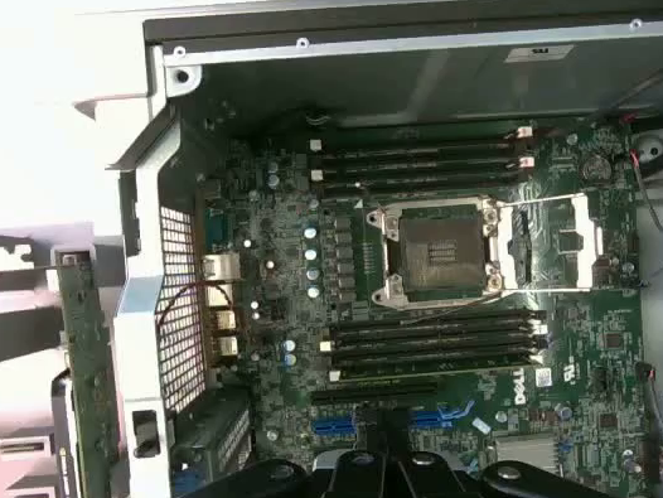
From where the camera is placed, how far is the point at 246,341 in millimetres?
346

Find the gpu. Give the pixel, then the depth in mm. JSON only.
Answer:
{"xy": [88, 370], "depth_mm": 312}

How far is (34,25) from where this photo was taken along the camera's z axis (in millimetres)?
383

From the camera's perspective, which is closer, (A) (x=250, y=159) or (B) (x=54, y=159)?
(A) (x=250, y=159)

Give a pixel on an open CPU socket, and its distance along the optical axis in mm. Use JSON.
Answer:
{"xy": [439, 255], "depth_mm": 347}

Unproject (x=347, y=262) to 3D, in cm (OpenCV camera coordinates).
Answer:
(1.1, 1.0, 34.6)

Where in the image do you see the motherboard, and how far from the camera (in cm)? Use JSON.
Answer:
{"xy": [458, 295], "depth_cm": 34.7}

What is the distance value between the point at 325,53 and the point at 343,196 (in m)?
0.15

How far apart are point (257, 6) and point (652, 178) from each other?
316 mm

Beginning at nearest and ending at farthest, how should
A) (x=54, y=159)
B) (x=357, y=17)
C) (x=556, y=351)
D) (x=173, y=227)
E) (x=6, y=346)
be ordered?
(x=357, y=17) < (x=173, y=227) < (x=6, y=346) < (x=556, y=351) < (x=54, y=159)

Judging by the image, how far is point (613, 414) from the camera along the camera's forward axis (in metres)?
0.34

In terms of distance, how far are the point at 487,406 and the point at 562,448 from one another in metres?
0.06

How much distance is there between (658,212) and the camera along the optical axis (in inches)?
14.13

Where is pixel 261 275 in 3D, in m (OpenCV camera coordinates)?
(-0.049, 0.019, 0.350)

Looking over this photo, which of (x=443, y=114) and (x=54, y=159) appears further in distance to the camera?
(x=54, y=159)

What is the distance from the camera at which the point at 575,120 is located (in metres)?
0.35

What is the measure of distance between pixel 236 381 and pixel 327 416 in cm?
6.9

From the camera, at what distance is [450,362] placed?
344 mm

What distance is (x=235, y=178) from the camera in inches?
13.95

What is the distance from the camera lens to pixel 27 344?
0.34 metres
